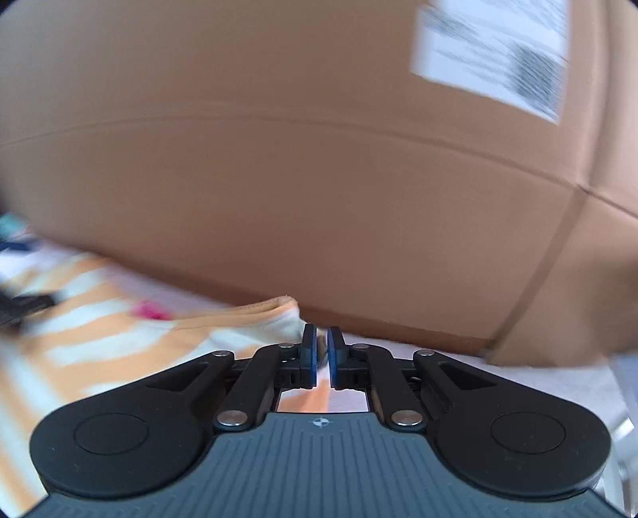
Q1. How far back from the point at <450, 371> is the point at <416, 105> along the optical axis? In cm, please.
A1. 9

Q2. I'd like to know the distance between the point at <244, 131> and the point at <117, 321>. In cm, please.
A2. 20

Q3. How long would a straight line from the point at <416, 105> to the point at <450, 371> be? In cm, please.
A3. 16

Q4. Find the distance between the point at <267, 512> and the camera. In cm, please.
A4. 3

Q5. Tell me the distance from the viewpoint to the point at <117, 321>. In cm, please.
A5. 21

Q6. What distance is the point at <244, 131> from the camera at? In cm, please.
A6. 21

